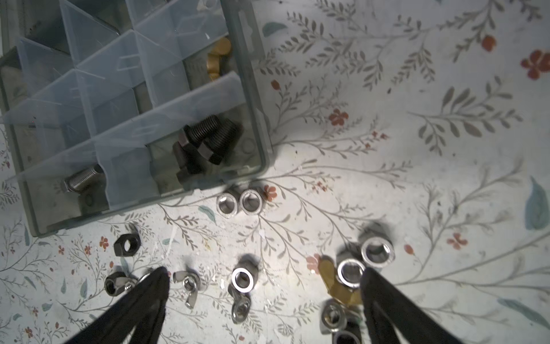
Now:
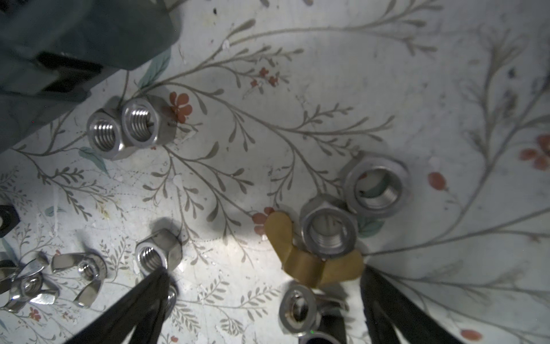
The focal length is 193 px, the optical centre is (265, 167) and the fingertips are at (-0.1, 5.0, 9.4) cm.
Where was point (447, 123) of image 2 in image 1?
[412, 221]
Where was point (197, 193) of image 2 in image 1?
[273, 241]
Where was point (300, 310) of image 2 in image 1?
[333, 318]
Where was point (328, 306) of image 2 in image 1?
[351, 315]
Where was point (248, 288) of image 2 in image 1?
[299, 303]
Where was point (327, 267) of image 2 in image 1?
[352, 294]
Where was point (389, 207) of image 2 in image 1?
[384, 261]
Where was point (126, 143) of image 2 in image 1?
[238, 210]
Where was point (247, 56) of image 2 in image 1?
[311, 174]
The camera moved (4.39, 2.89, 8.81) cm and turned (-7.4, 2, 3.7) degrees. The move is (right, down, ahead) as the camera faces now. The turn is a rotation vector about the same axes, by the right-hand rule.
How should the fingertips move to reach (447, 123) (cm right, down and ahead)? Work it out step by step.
Match in image 1: (412, 221)
Lens distortion: small, but non-square pixels can throw off triangulation
Depth ≈ 7.5 cm
Right of the camera = (x - centre x) × depth / focal length = (447 - 265) × 7.5 / 193 = 7.1 cm
Down from the camera = (y - centre y) × depth / focal length = (123 - 167) × 7.5 / 193 = -1.7 cm
Offset = (right, down, depth) - fingertips = (7.1, -1.7, 7.5) - (-0.1, 5.0, 9.4) = (7.2, -6.7, -1.9) cm
Between the fingers? no
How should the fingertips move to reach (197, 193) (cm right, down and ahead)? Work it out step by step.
Match in image 1: (273, 241)
Lens distortion: small
Without the rotation = (273, 241) rotated by (7.4, -2, -3.7) degrees = (270, 213)
Shift in x = 270 - 197 = 73 px
Pixels from centre = 270 - 265 = 5 px
Depth = (focal length × move right - pixels from centre × move ahead) / shift = (193 × 4.39 - 5 × 8.81) / 73 = (847.27 - 44.05) / 73 = 803.22 / 73 = 11.0 cm
Right of the camera = (x - centre x) × depth / focal length = (197 - 265) × 11.0 / 193 = -3.9 cm
Down from the camera = (y - centre y) × depth / focal length = (193 - 167) × 11.0 / 193 = 1.5 cm
Offset = (right, down, depth) - fingertips = (-3.9, 1.5, 11.0) - (-0.1, 5.0, 9.4) = (-3.8, -3.5, 1.6) cm
Between the fingers? no
